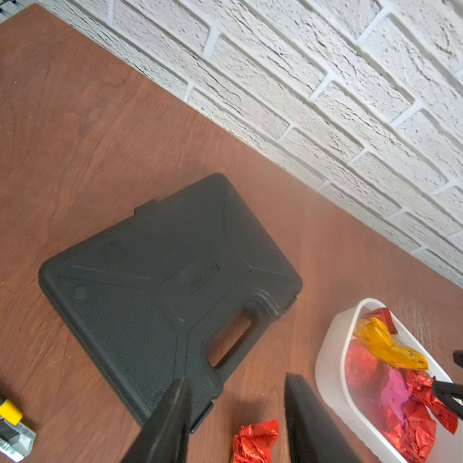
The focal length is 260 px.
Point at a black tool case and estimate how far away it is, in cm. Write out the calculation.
Pixel: (147, 288)
Edge pixels: (96, 363), (269, 236)
Span in the image = sqrt((269 - 96)**2 + (363 - 236)**2) = 215 px
Actual span ~ 22.4 cm
Distance = focal length * actual span / span in the image = 260 * 22.4 / 215 = 27.1 cm
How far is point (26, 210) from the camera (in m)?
0.285
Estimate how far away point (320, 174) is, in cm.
53.9
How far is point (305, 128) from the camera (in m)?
0.472
